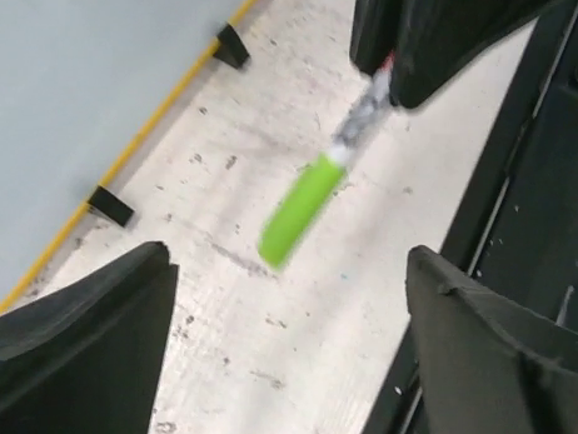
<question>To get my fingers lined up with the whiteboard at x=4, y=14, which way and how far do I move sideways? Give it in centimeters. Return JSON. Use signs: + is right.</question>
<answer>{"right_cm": -14.3}</answer>
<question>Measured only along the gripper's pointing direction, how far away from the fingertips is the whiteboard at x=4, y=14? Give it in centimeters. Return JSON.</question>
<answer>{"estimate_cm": 14.9}</answer>
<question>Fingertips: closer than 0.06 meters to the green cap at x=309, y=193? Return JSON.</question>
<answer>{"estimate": true}</answer>
